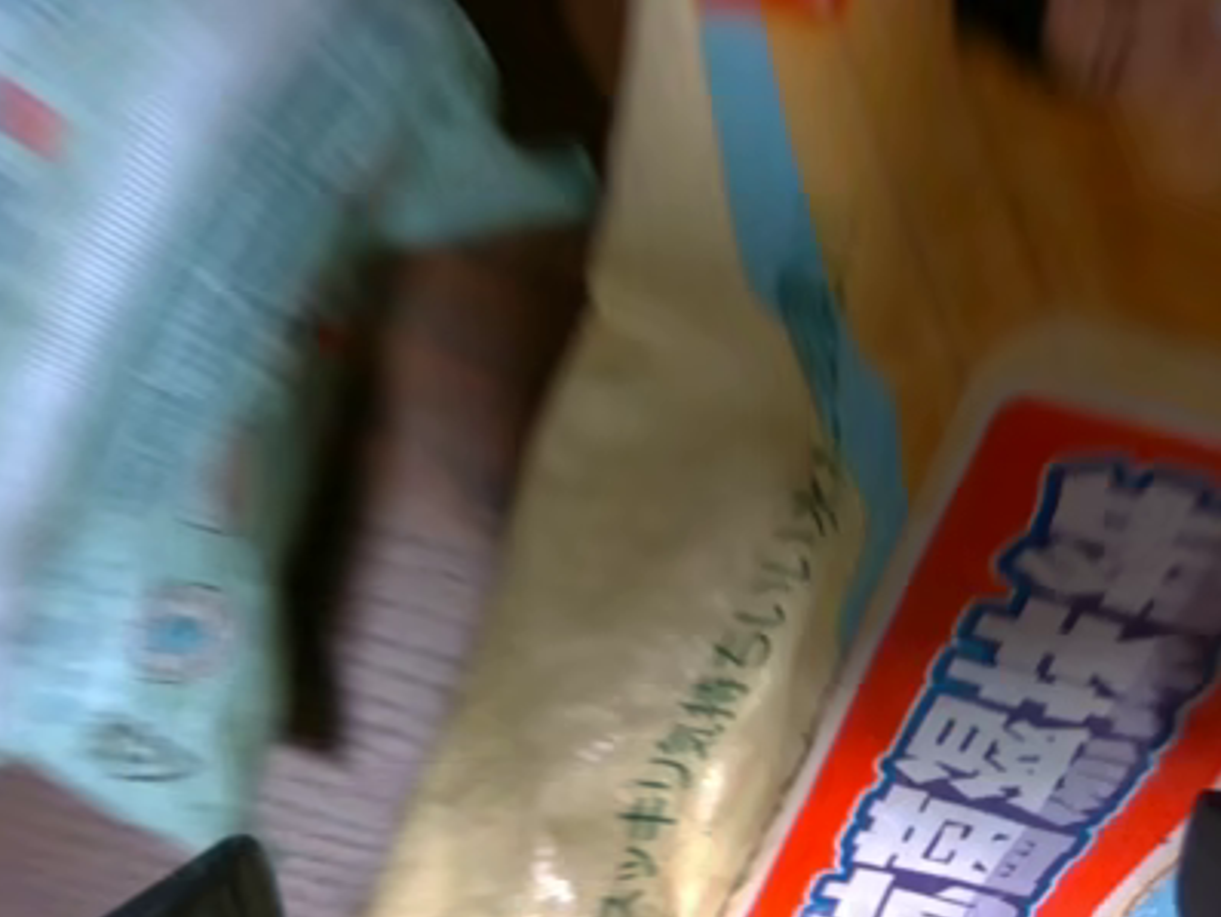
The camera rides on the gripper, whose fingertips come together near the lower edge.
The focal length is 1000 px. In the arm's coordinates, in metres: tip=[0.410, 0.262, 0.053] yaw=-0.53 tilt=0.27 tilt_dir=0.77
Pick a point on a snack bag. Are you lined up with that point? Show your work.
Snack bag: pixel (1007, 421)
Where the gripper would land: (685, 797)
Error right in the picture ≈ 0.027 m
Error up in the picture ≈ 0.046 m
Picture right, in the arm's axes = (cos(yaw), sin(yaw)) = (cos(-0.53), sin(-0.53)) = (0.863, -0.506)
Picture up, in the arm's axes = (-sin(yaw), cos(yaw)) = (0.506, 0.863)
Move = error right × picture right + error up × picture up = 0.027 × (0.863, -0.506) + 0.046 × (0.506, 0.863) = (0.047, 0.026) m
Target = tip + move = (0.410, 0.262) + (0.047, 0.026) = (0.457, 0.288) m
Length of the move = √(0.047² + 0.026²) = 0.054 m
Lined up (within 0.02 m)? 0.054 ≥ 0.02, so no
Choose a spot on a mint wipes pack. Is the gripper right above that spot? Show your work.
Mint wipes pack: pixel (93, 182)
Where the gripper would land: (685, 797)
Error right in the picture ≈ -0.060 m
Error up in the picture ≈ 0.069 m
Picture right, in the arm's axes = (cos(yaw), sin(yaw)) = (cos(-0.53), sin(-0.53)) = (0.863, -0.506)
Picture up, in the arm's axes = (-sin(yaw), cos(yaw)) = (0.506, 0.863)
Move = error right × picture right + error up × picture up = -0.060 × (0.863, -0.506) + 0.069 × (0.506, 0.863) = (-0.017, 0.090) m
Target = tip + move = (0.410, 0.262) + (-0.017, 0.090) = (0.393, 0.352) m
Length of the move = √((-0.017)² + 0.090²) = 0.092 m
Lined up (within 0.02 m)? 0.092 ≥ 0.02, so no
